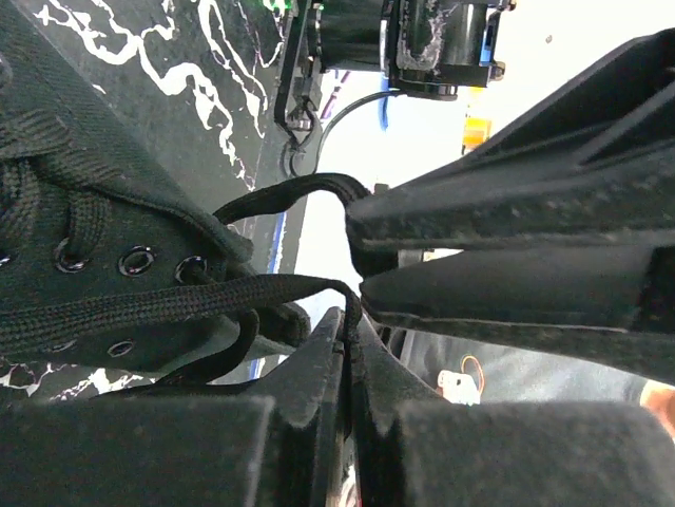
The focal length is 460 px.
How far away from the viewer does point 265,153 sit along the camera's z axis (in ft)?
1.078

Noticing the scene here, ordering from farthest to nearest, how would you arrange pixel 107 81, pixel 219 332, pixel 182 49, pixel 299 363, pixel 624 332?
pixel 182 49, pixel 107 81, pixel 219 332, pixel 299 363, pixel 624 332

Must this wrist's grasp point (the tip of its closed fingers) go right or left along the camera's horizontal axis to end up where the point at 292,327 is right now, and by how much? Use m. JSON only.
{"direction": "left", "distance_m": 0.022}

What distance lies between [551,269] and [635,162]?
1.02 inches

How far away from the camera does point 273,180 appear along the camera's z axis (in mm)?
350

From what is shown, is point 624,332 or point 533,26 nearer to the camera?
point 624,332

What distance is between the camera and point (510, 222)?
70mm

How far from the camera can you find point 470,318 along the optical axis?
0.079m

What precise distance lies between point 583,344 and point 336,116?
0.415 metres

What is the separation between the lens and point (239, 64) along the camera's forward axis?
0.273 m

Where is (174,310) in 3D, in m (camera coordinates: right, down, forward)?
(-0.040, 0.014, 0.113)

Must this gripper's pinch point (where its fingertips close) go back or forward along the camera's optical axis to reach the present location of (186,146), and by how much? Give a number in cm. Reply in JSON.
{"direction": "forward", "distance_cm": 8.0}

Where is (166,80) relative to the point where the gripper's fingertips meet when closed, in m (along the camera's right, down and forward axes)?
(-0.080, -0.097, 0.059)

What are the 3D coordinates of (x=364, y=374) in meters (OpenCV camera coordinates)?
(0.005, 0.023, 0.087)

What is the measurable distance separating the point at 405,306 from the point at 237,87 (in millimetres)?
229

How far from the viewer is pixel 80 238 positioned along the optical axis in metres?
0.102

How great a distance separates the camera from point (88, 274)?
111mm

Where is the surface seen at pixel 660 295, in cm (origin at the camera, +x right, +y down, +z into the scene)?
(5.3, 0.7, 7.2)

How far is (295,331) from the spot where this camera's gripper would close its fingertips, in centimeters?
5.8

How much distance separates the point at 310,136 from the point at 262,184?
0.081 m

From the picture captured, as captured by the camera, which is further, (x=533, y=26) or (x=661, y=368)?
(x=533, y=26)

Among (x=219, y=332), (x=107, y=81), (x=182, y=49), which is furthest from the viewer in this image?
(x=182, y=49)

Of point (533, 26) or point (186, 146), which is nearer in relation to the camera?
point (186, 146)

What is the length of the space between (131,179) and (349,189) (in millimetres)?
56

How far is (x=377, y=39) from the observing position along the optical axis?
13.98 inches

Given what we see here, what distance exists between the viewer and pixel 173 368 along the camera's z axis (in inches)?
5.99

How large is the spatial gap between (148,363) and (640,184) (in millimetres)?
135
